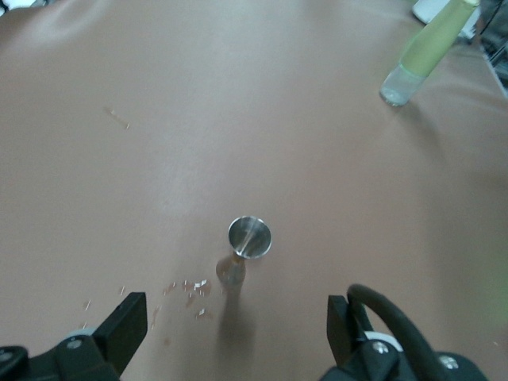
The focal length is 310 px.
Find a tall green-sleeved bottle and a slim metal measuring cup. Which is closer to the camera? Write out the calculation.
Tall green-sleeved bottle: at (421, 56), depth ≈ 63.0 cm
Slim metal measuring cup: at (250, 236), depth ≈ 34.1 cm
Compare the depths: 34.1 < 63.0
Answer: slim metal measuring cup
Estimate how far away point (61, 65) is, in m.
0.541
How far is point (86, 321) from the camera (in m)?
0.350
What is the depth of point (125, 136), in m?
0.496
